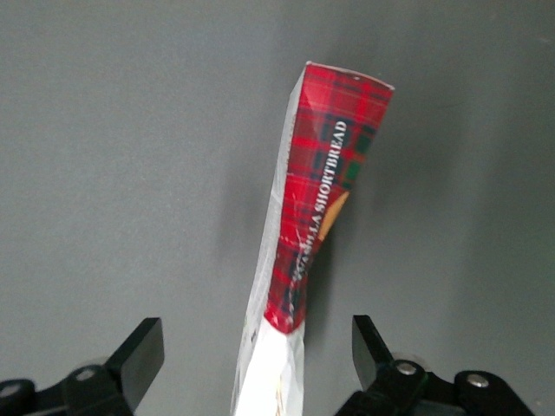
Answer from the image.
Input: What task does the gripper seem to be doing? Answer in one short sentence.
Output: The gripper seems to be reaching to pick up a packaged item from a grey surface.
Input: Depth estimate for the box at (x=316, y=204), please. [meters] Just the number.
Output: 0.138
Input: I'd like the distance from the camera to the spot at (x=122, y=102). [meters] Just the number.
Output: 0.231
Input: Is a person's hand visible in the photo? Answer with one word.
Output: No
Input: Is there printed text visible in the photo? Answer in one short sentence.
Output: Yes, there is white printed text on the package.
